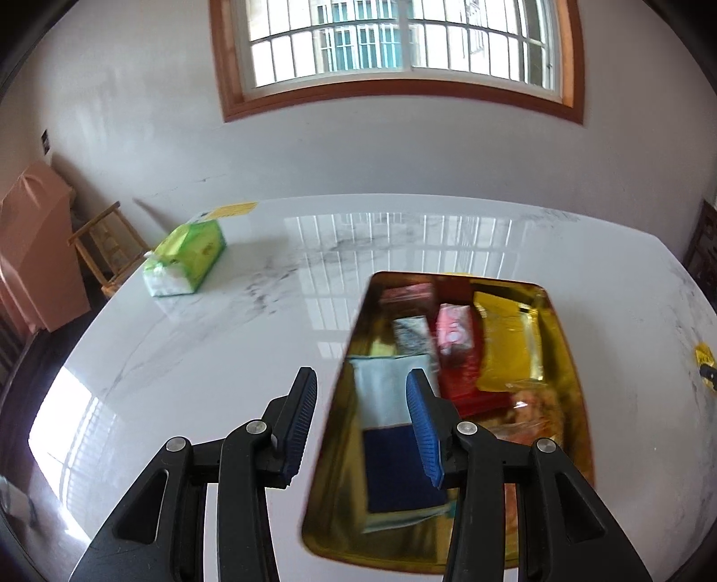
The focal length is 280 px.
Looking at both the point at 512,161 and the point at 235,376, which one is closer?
the point at 235,376

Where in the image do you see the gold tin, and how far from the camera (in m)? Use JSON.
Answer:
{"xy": [563, 340], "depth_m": 0.178}

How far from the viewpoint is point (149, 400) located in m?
0.22

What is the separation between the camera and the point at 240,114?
33.85 inches

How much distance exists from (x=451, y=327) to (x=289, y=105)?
3.510ft

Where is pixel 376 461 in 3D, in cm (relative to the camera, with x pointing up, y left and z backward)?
(-9.9, -1.1, -15.1)

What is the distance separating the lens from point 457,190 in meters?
1.02

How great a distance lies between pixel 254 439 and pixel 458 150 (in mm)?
1135

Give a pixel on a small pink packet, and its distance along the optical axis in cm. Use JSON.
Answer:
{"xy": [455, 329], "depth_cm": 20.5}

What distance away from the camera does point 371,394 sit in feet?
0.56

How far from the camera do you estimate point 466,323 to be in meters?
0.21

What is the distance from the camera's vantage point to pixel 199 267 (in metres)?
0.35

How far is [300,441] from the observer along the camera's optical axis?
0.267 feet

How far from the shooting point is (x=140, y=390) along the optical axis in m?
0.23

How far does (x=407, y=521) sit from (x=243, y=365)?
0.20 meters

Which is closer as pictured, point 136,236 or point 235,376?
point 235,376

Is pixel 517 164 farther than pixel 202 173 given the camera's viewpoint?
No

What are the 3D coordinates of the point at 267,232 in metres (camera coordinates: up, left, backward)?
(0.126, 0.163, -0.459)

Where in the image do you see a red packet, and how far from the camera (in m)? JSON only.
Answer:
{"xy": [466, 385], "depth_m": 0.196}

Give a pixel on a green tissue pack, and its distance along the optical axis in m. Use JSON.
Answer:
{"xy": [186, 260], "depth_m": 0.334}

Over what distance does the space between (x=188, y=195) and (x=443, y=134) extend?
1214 mm

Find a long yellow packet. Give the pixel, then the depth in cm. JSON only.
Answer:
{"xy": [511, 349], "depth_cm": 20.3}
